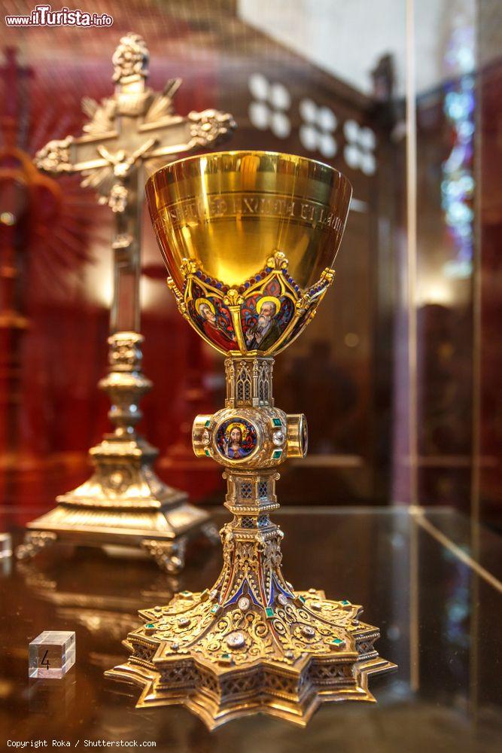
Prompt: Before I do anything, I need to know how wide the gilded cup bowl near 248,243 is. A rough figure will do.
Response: Around 92 millimetres.

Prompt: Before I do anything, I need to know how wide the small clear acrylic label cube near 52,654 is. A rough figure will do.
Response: Around 20 millimetres.

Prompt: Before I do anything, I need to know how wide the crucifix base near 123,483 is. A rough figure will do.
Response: Around 144 millimetres.

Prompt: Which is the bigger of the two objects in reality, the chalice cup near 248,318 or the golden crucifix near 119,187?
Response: The golden crucifix.

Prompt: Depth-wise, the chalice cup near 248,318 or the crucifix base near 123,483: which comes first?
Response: The chalice cup.

